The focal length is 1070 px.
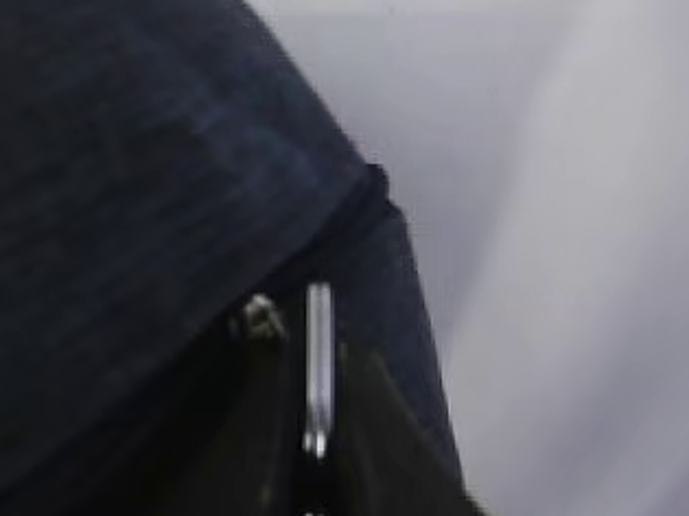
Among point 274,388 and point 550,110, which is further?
point 550,110

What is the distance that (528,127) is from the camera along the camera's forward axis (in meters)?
0.280

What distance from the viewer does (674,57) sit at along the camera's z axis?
28.5 centimetres

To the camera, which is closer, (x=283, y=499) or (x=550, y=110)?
(x=283, y=499)

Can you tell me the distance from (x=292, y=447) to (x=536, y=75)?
0.203m

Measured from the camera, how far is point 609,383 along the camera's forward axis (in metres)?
0.280

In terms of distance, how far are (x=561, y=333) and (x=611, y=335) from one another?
0.013 meters

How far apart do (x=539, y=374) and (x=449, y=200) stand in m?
0.050

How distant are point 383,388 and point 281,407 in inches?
0.44

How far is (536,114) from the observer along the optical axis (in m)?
0.280

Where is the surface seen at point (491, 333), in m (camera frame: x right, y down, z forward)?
(0.037, 0.019, 0.276)

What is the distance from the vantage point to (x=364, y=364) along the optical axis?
0.112 meters

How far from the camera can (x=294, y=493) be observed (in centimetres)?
9.3

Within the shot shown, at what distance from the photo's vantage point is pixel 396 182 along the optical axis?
0.275m

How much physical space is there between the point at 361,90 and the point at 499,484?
0.106 meters

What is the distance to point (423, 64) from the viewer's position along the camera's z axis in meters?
0.278

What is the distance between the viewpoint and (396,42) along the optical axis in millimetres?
277

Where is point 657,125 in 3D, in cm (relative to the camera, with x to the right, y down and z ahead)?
(8.2, -3.5, 28.4)

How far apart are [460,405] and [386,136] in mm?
71

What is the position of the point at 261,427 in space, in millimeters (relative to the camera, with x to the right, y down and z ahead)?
(-8, 15, 98)
